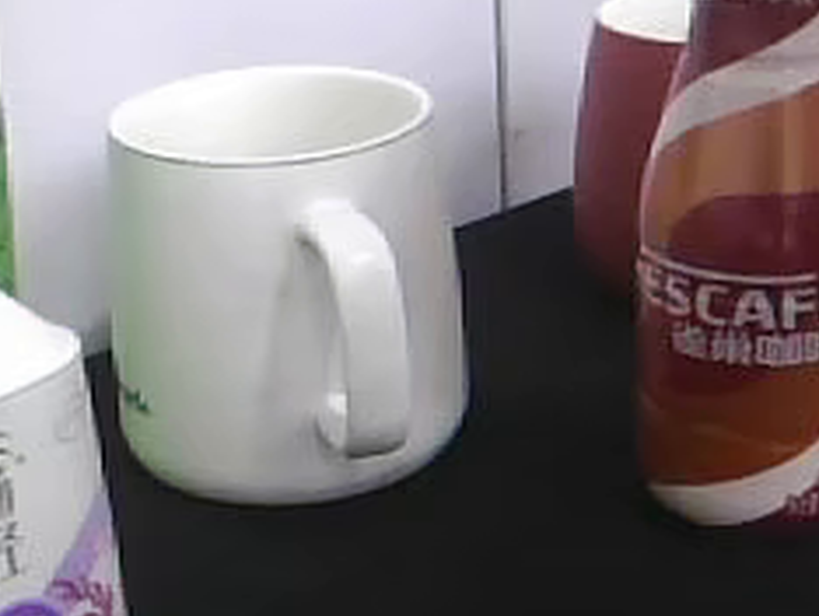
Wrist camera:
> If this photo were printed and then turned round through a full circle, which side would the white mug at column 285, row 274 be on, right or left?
left
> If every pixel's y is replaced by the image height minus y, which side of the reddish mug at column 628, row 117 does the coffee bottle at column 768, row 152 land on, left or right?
right
